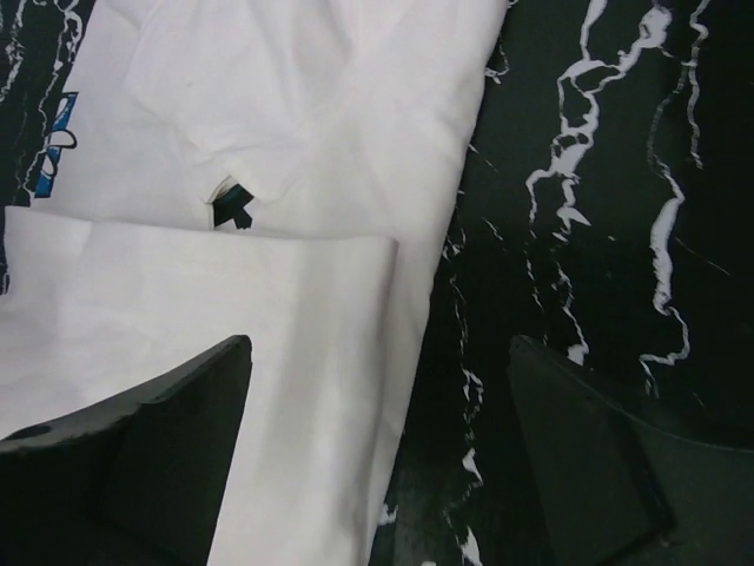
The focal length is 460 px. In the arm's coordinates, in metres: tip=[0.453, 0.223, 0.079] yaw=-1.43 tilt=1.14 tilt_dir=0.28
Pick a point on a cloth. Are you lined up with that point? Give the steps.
Cloth: pixel (92, 324)
Where the gripper would land if it went straight down: (413, 362)
Offset right in the picture ≈ -0.167 m
Offset up in the picture ≈ 0.023 m
Picture right, in the arm's axes = (cos(yaw), sin(yaw)) = (cos(-1.43), sin(-1.43)) = (0.140, -0.990)
Picture up, in the arm's axes = (-sin(yaw), cos(yaw)) = (0.990, 0.140)
Move = offset right × picture right + offset up × picture up = -0.167 × (0.140, -0.990) + 0.023 × (0.990, 0.140) = (-0.001, 0.169) m
Goal = tip + move = (0.453, 0.223) + (-0.001, 0.169) = (0.452, 0.392) m
Distance to move = √((-0.001)² + 0.169²) = 0.169 m
Lined up (within 0.02 m)? 0.169 ≥ 0.02, so no
